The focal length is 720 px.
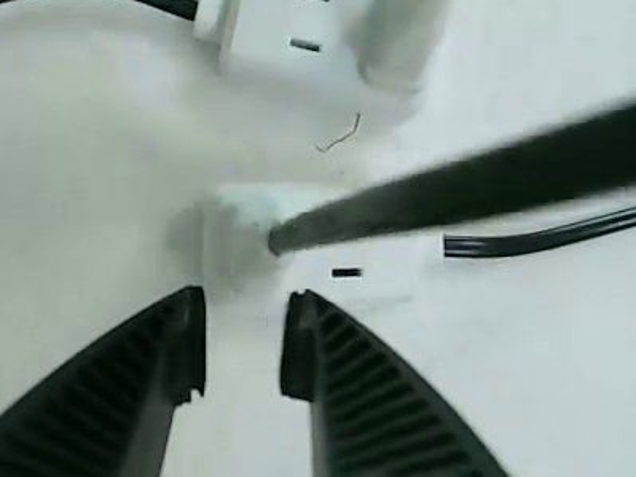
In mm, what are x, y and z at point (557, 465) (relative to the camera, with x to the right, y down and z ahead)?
(59, 56, 190)

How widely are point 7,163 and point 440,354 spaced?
0.12 meters

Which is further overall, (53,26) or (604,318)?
(604,318)

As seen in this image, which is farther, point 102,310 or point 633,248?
point 633,248

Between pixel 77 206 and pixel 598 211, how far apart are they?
0.433 feet

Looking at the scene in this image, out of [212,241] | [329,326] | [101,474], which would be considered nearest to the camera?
[101,474]

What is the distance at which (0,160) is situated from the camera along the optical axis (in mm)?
164

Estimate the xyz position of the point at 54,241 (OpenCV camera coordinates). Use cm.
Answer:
(-6.2, 0.1, 16.6)

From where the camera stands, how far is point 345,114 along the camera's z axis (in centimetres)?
18.1

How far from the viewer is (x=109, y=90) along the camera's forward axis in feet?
0.56

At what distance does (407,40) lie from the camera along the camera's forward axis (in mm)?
149

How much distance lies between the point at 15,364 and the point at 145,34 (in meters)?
0.09

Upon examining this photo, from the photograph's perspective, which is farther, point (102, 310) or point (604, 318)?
point (604, 318)

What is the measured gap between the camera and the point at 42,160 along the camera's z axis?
0.543ft

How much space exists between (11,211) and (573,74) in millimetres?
145

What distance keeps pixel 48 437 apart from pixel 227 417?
0.273 feet

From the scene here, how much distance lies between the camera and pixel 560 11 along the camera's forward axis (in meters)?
0.20

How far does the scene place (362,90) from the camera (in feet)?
0.56

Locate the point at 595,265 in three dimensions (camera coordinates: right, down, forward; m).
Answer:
(0.070, 0.007, 0.194)

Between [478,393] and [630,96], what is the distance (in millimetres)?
86

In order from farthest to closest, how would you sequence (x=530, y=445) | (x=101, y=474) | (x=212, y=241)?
(x=530, y=445), (x=212, y=241), (x=101, y=474)

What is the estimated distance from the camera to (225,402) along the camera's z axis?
17.3 centimetres

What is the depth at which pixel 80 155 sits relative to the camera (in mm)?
167
